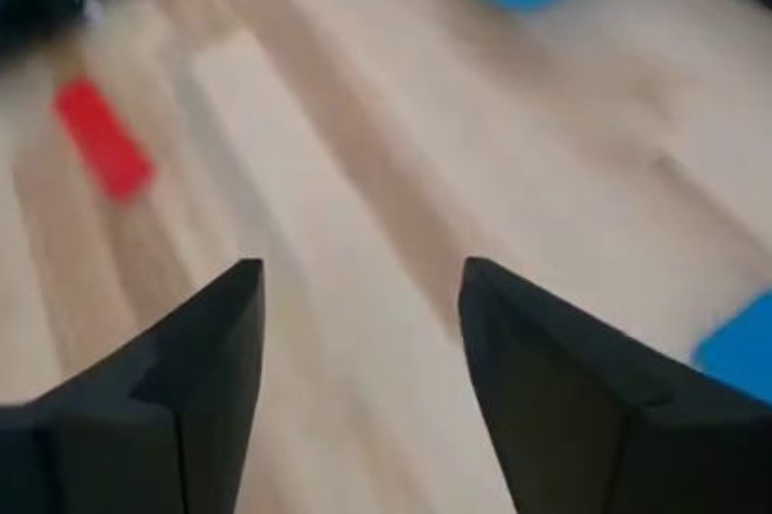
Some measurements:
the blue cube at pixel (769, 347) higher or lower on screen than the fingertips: lower
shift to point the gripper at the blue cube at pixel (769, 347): right 6.2 inches, down 3.0 inches
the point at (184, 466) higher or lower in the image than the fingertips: lower
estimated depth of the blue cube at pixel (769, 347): 8.6 inches
